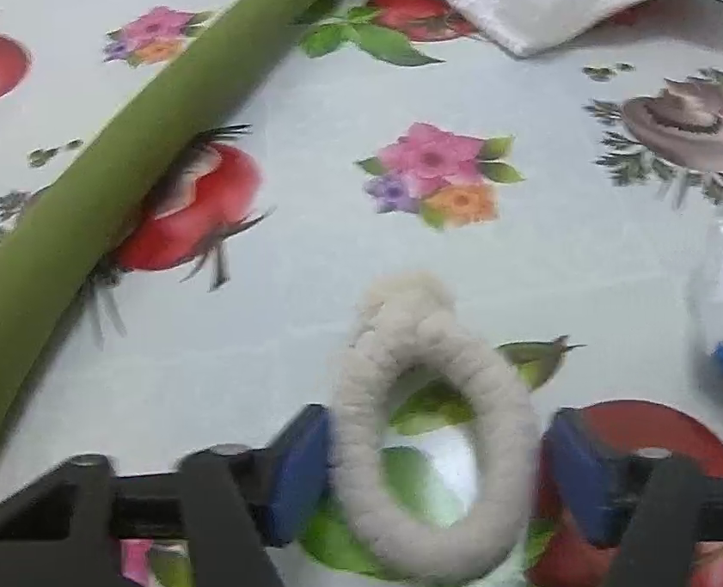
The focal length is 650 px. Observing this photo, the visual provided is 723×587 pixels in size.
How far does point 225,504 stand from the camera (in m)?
0.086

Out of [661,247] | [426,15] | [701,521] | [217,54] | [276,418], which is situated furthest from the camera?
[426,15]

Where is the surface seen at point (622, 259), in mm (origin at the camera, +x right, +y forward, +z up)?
(87, 203, 11)

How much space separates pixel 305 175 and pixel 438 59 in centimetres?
9.2

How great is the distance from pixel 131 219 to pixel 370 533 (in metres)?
0.147

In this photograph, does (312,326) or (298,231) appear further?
(298,231)

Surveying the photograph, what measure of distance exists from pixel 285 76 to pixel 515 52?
4.12 inches

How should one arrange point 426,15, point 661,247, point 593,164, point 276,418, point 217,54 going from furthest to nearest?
point 426,15, point 217,54, point 593,164, point 661,247, point 276,418

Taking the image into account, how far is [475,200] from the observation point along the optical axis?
223 millimetres

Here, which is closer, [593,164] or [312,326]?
[312,326]

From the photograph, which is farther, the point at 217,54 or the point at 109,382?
the point at 217,54

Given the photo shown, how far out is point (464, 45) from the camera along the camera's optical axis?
282 millimetres

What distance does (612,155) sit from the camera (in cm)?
23.3

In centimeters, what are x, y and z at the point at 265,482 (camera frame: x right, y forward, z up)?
(-1.7, 10.5, -3.2)

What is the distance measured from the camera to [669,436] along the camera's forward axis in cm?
16.4

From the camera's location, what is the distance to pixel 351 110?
10.18 inches

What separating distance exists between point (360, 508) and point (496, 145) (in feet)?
0.505

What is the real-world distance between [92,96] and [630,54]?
25.9cm

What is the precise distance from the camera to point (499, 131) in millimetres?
244

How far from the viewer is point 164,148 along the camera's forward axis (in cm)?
23.1

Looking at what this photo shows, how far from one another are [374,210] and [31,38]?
0.245m

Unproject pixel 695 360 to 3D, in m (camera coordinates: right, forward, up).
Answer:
(0.102, 0.178, -0.021)

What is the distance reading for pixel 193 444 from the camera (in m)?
0.175
